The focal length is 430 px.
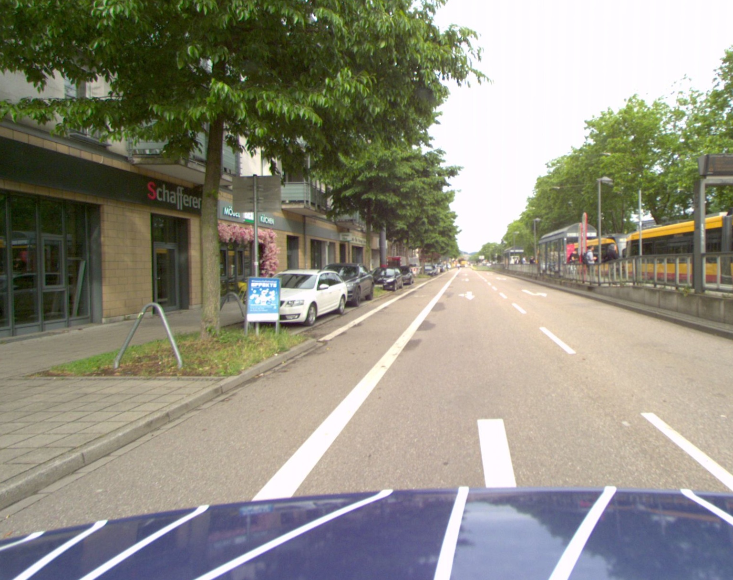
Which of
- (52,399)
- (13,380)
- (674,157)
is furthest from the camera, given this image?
(674,157)

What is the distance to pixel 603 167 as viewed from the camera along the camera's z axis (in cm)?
3610

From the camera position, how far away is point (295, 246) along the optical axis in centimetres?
2508

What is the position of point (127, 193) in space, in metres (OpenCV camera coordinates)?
(-5.92, -2.55, 12.93)

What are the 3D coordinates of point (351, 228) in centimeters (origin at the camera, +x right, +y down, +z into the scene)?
(-74, -466, 3378)

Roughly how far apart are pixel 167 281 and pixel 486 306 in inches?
440

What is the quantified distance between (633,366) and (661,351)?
1.40 meters

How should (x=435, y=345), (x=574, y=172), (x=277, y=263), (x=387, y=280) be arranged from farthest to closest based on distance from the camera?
(x=574, y=172), (x=387, y=280), (x=277, y=263), (x=435, y=345)

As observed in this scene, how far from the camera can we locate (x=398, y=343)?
9.61m

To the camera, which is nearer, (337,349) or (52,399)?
(52,399)

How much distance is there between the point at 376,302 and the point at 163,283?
8060 millimetres

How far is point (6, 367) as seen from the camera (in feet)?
28.1

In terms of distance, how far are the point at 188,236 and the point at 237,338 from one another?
6.30 metres

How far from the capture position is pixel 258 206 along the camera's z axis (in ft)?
31.1

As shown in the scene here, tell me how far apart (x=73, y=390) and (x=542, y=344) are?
24.7 feet

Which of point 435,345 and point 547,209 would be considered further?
point 547,209

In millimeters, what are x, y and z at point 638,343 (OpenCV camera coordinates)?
(5315, 1078, 7563)

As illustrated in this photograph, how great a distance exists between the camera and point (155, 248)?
1485cm

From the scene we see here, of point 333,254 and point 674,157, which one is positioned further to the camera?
point 674,157

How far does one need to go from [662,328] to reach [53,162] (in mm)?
13920

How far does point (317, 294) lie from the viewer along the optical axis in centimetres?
1271

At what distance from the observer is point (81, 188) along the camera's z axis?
38.1ft

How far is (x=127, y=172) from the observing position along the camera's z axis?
1317 centimetres
